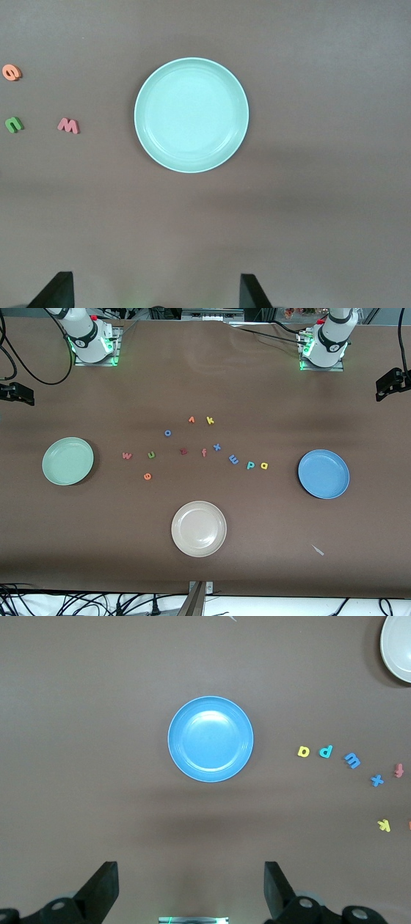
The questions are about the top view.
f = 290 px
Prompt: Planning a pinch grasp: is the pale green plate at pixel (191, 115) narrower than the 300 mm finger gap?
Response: Yes.

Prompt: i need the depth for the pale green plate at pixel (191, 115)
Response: 507 mm.

